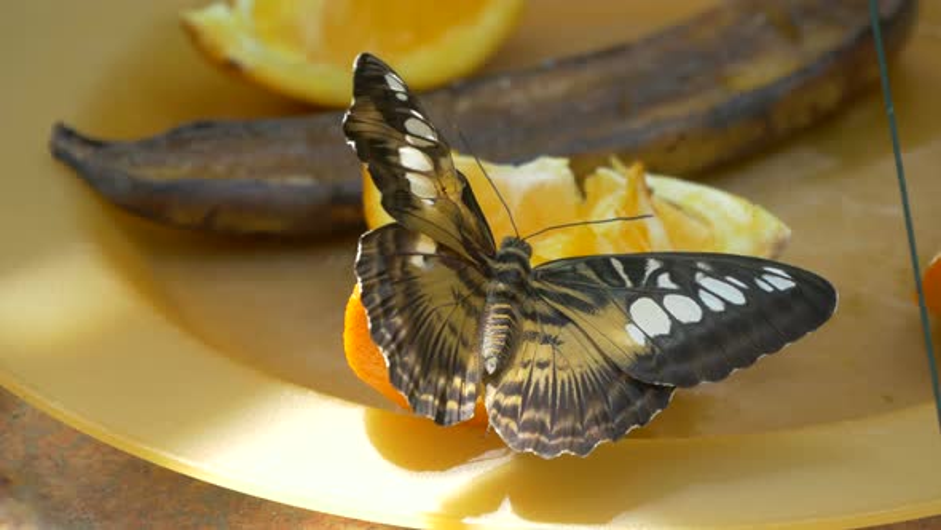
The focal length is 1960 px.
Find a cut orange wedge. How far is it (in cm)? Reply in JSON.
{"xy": [570, 203], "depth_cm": 35.7}
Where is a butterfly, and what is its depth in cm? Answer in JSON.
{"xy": [549, 312], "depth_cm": 30.2}
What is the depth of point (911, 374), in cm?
35.1
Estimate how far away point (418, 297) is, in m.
0.298
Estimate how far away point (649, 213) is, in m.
0.350
